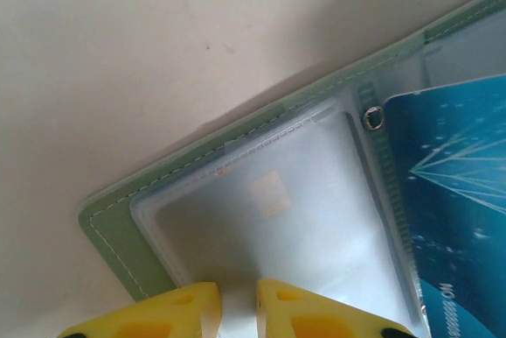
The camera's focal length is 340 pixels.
Is the sage-green wallet @ [113, 229] positioned to the left or right of the gripper in this frame? Return JSON.

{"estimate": "left"}

In the robot's wrist image, does the tool tip move up or down to aim at the sage-green wallet @ [113, 229]? Return JSON.

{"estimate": "up"}

